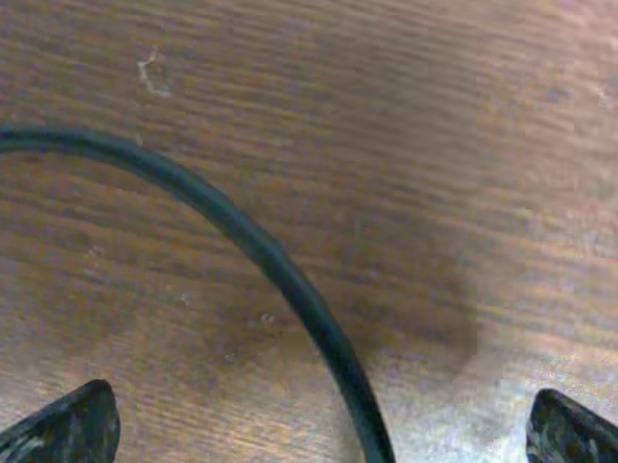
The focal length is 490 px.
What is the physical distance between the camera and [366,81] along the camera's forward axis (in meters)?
0.12

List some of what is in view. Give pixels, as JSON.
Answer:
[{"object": "thin black flexible cables", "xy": [286, 277]}]

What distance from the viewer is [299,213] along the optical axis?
0.407 ft

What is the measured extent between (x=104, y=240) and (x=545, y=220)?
111mm

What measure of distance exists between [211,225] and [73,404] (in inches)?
2.19

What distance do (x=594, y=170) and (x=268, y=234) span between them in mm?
83

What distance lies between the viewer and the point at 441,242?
12.1cm

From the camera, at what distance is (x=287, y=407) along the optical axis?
0.12 metres

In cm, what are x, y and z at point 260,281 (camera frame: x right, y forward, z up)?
(-1.2, 12.4, -1.3)

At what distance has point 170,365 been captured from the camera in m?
0.12

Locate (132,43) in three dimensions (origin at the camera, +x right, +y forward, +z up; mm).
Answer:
(-45, 129, 49)

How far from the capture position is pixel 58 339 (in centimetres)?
12.7

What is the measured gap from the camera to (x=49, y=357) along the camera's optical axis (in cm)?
12.7

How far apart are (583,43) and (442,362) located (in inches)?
3.43

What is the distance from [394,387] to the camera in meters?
0.12
